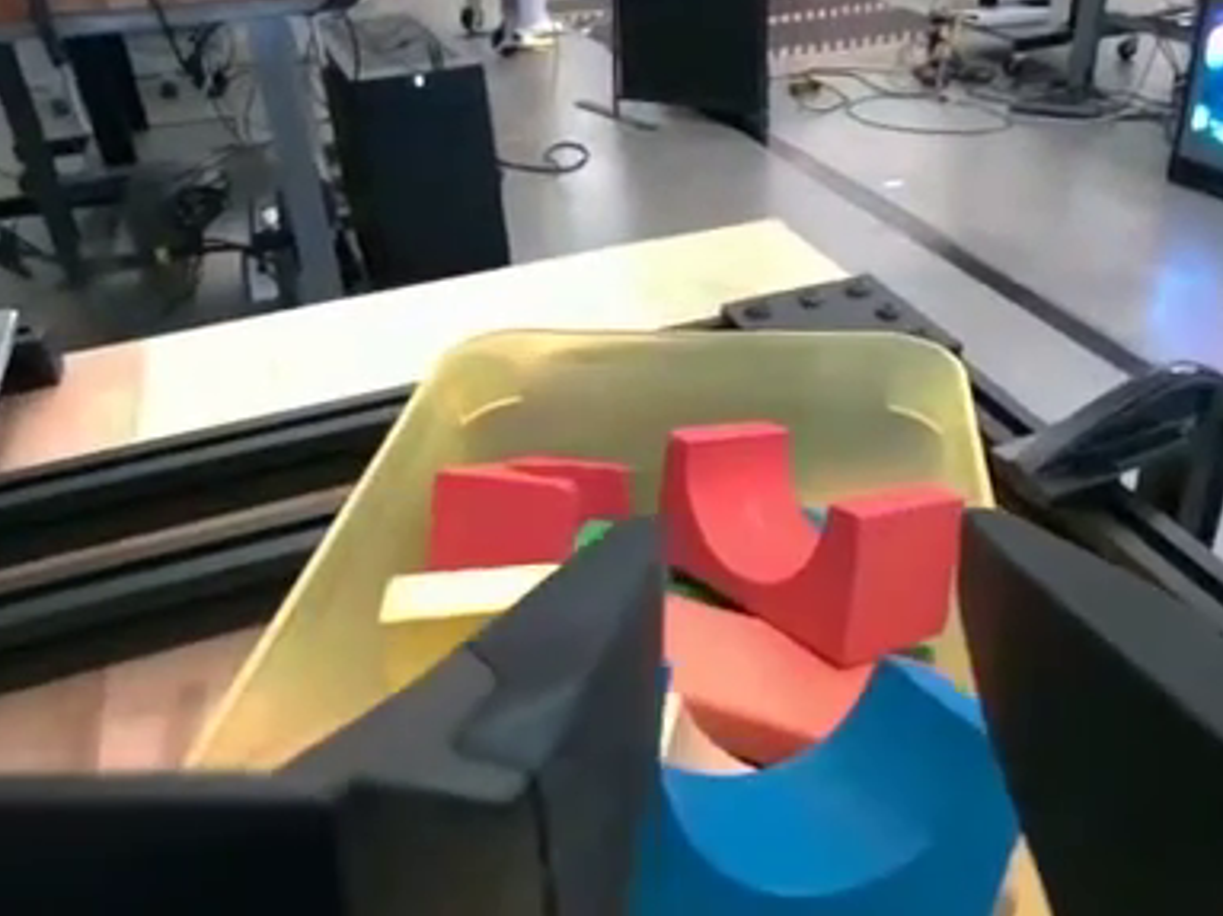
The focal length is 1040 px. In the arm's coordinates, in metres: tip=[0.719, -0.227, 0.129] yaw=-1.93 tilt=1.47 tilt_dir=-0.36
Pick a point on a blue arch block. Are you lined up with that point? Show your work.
Blue arch block: pixel (799, 831)
Going straight down, the gripper lands at: (800, 843)
Gap right in the picture ~ 0.000 m
Gap up in the picture ~ 0.003 m
Picture right, in the arm's axes = (cos(yaw), sin(yaw)) = (cos(-1.93), sin(-1.93)) = (-0.352, -0.936)
Picture up, in the arm's axes = (-sin(yaw), cos(yaw)) = (0.936, -0.352)
Move = gap right * picture right + gap up * picture up = 0.000 * (-0.352, -0.936) + 0.003 * (0.936, -0.352) = (0.003, -0.001) m
Target = tip + move = (0.719, -0.227) + (0.003, -0.001) = (0.722, -0.228) m
Length of the move = sqrt(0.003**2 + (-0.001)**2) = 0.003 m
Lined up (within 0.02 m)? 0.003 < 0.02, so yes
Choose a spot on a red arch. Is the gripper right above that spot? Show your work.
Red arch: pixel (799, 556)
Going straight down, the gripper lands at: (800, 843)
Gap right in the picture ~ 0.006 m
Gap up in the picture ~ 0.078 m
Picture right, in the arm's axes = (cos(yaw), sin(yaw)) = (cos(-1.93), sin(-1.93)) = (-0.352, -0.936)
Picture up, in the arm's axes = (-sin(yaw), cos(yaw)) = (0.936, -0.352)
Move = gap right * picture right + gap up * picture up = 0.006 * (-0.352, -0.936) + 0.078 * (0.936, -0.352) = (0.071, -0.033) m
Target = tip + move = (0.719, -0.227) + (0.071, -0.033) = (0.790, -0.260) m
Length of the move = sqrt(0.071**2 + (-0.033)**2) = 0.078 m
Lined up (within 0.02 m)? 0.078 >= 0.02, so no
